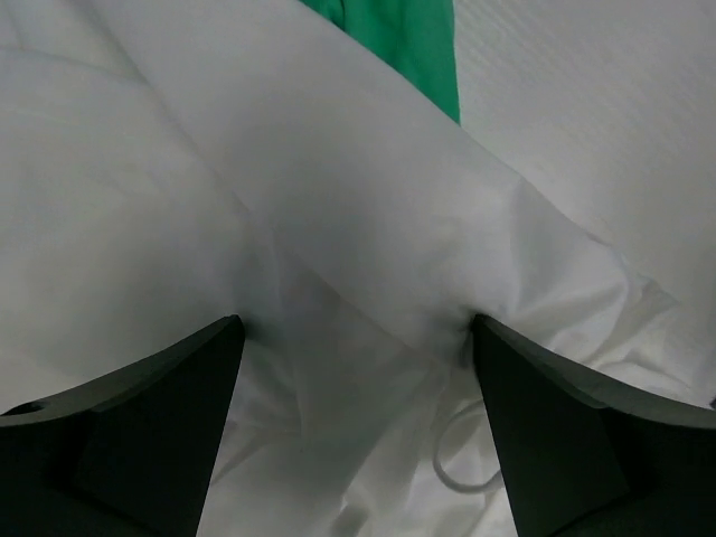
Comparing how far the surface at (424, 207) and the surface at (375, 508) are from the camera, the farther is the surface at (375, 508).
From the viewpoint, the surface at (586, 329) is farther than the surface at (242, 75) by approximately 30 mm.
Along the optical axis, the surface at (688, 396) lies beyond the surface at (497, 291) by 43 mm.
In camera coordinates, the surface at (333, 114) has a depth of 121 mm.
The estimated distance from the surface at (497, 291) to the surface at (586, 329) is 38 mm.
